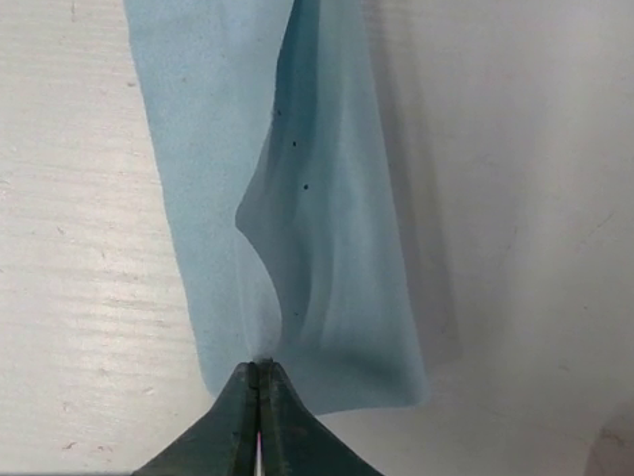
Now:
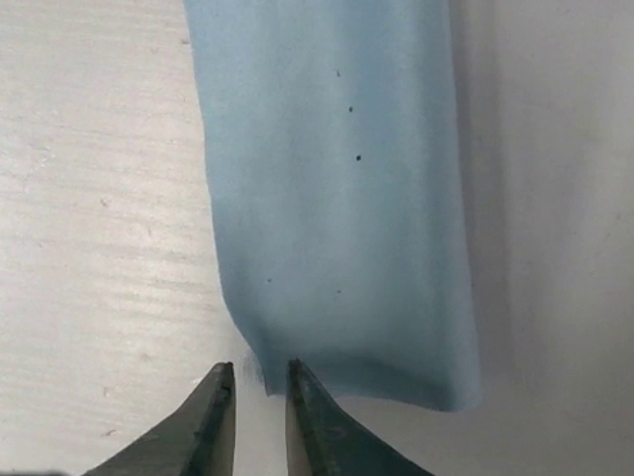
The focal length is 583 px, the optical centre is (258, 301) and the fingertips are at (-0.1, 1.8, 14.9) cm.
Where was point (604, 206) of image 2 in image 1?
[504, 221]
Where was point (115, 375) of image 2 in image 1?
[74, 390]
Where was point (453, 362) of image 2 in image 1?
[403, 361]
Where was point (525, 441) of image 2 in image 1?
[457, 432]
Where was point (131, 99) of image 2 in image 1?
[84, 136]
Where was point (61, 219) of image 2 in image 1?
[21, 246]
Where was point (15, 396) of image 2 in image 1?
out of view
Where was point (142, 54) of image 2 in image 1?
[93, 96]
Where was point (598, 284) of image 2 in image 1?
[505, 290]
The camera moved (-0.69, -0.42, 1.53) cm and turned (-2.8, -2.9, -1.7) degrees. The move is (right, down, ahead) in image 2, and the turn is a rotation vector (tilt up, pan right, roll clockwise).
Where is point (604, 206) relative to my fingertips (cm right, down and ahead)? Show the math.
Match in image 1: (504, 221)
Lens distortion: small
Corrected for the turn = (504, 221) rotated by (2.8, 2.9, 1.7) degrees = (544, 198)
Disparity in x = 544 − 604 = -60 px
Pixels from centre = 544 − 258 = 286 px
Depth = (focal length × move right − pixels from centre × move ahead) ÷ disparity = (583 × (-0.69) − 286 × 1.53) ÷ (-60) = (-402.27 − 437.58) ÷ (-60) = -839.85 ÷ (-60) = 14.0 cm
Right of the camera = (x − centre x) × depth ÷ focal length = (604 − 258) × 14.0 ÷ 583 = 8.3 cm
Down from the camera = (y − centre y) × depth ÷ focal length = (206 − 301) × 14.0 ÷ 583 = -2.3 cm
From the fingertips = (right, down, depth) − fingertips = (8.3, -2.3, 14.0) − (-0.1, 1.8, 14.9) = (8.4, -4.1, -0.9) cm
Between the fingers? no
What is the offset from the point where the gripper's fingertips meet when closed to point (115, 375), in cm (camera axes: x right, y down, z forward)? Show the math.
Match in image 1: (74, 390)
Lens distortion: small
Corrected for the turn = (74, 390) rotated by (2.8, 2.9, 1.7) degrees = (105, 355)
Disparity in y = 355 − 375 = -20 px
Pixels from centre = 355 − 301 = 54 px
Depth = (focal length × move down − pixels from centre × move ahead) ÷ disparity = (583 × (-0.42) − 54 × 1.53) ÷ (-20) = (-244.86 − 82.62) ÷ (-20) = -327.48 ÷ (-20) = 16.4 cm
Right of the camera = (x − centre x) × depth ÷ focal length = (115 − 258) × 16.4 ÷ 583 = -4.0 cm
Down from the camera = (y − centre y) × depth ÷ focal length = (375 − 301) × 16.4 ÷ 583 = 2.1 cm
From the fingertips = (right, down, depth) − fingertips = (-4.0, 2.1, 16.4) − (-0.1, 1.8, 14.9) = (-3.9, 0.3, 1.5) cm
Between the fingers? maybe
